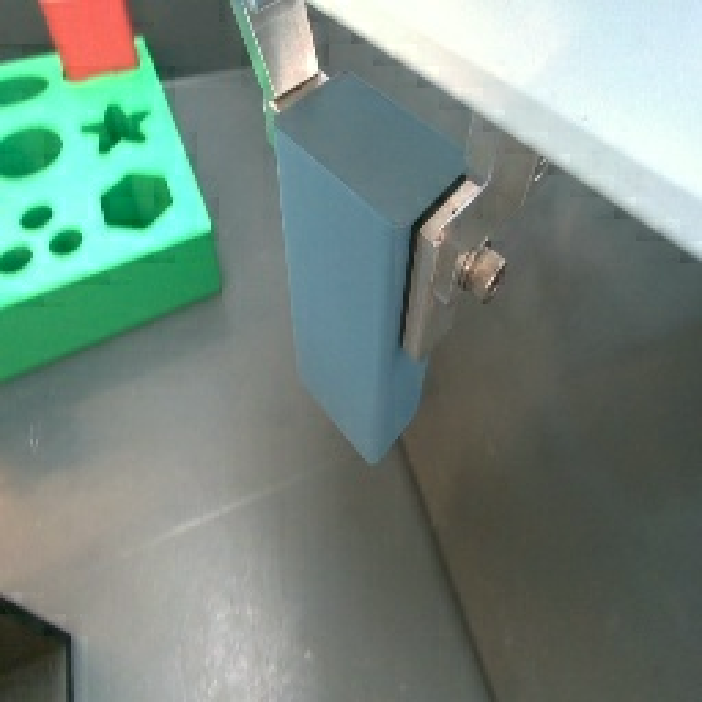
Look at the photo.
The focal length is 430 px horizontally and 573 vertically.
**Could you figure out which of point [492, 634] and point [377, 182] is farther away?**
point [492, 634]

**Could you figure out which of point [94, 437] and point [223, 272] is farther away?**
point [223, 272]

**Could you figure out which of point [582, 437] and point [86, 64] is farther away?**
point [86, 64]

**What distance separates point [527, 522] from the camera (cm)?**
22.6

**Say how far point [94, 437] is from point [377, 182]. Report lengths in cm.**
25.6

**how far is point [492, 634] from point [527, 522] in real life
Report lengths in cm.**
5.0

